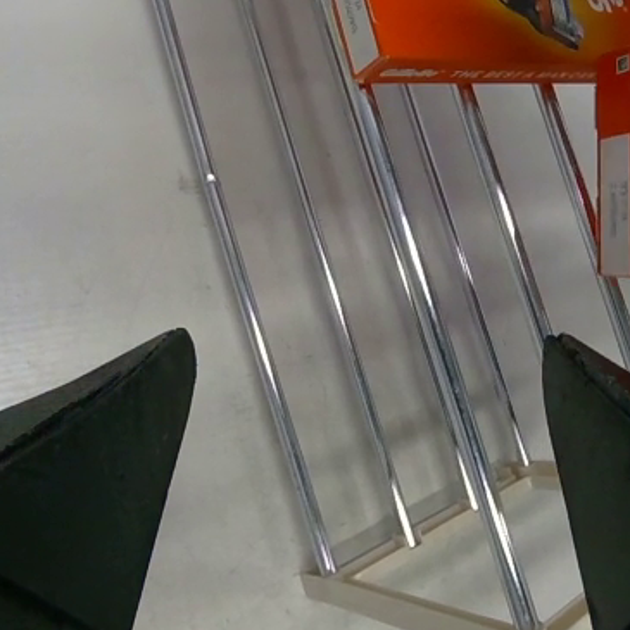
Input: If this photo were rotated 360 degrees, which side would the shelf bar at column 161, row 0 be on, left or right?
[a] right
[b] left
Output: [b]
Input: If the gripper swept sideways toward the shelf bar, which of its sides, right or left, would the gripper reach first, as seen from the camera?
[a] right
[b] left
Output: [a]
